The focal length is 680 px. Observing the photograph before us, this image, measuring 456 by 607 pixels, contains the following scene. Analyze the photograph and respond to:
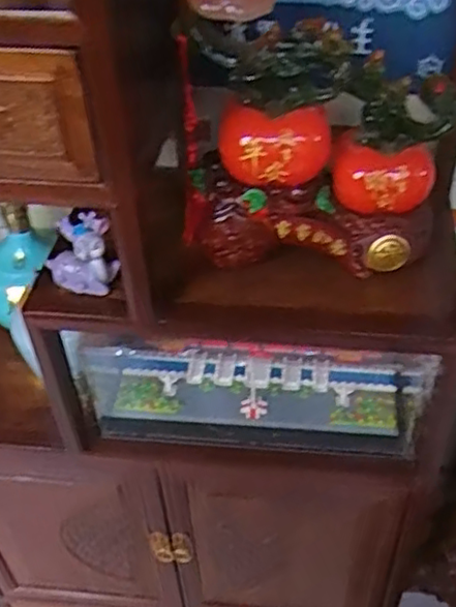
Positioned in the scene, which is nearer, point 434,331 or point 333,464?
point 434,331

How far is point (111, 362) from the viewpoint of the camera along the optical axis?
905 millimetres

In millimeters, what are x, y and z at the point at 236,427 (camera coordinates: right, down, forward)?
(11, 160, 865)

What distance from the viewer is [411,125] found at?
2.134 ft

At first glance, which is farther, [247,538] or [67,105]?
[247,538]

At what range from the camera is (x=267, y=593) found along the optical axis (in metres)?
1.083

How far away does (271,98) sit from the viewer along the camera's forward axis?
0.634 meters

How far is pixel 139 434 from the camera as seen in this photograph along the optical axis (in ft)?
2.866

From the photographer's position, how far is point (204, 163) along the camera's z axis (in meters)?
0.702

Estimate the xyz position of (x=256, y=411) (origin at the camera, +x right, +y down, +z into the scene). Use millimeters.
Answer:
(38, 140, 873)

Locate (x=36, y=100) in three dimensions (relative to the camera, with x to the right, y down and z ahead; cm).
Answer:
(-14.4, -15.3, 52.8)

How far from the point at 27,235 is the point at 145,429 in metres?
0.306

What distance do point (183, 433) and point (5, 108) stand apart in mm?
472

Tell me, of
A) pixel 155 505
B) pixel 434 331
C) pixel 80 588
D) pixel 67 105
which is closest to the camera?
pixel 67 105

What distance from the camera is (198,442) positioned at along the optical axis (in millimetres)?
866

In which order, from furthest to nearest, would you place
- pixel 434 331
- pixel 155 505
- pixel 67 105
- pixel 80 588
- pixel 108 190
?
pixel 80 588 → pixel 155 505 → pixel 434 331 → pixel 108 190 → pixel 67 105

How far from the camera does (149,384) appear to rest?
2.988 feet

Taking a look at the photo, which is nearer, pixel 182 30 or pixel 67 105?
pixel 67 105

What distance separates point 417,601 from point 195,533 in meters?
0.558

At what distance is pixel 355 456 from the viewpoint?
0.836 meters

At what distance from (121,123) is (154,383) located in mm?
435

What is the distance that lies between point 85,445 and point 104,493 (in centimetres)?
10.6

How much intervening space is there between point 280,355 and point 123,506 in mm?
307
